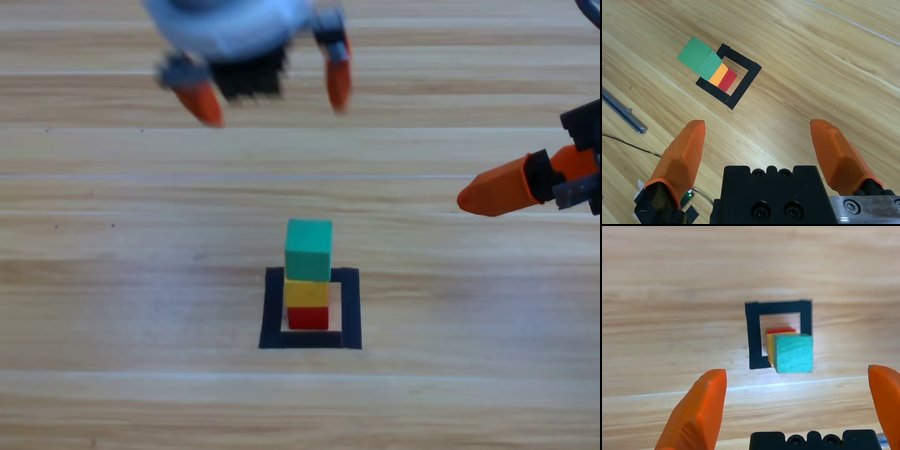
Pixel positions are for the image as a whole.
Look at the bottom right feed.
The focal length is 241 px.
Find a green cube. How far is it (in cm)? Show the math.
Location: (793, 353)
Edges: (774, 353), (812, 353)
Size in the image = 812 - 774 = 38 px
Actual size ≈ 4.2 cm
Depth = focal length * actual size / size in the image = 241 * 4.2 / 38 = 26.6 cm
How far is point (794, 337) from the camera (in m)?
0.259
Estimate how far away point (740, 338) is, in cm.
36.8
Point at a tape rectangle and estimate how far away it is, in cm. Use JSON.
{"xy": [755, 336], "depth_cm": 37.1}
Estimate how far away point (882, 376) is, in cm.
12.1
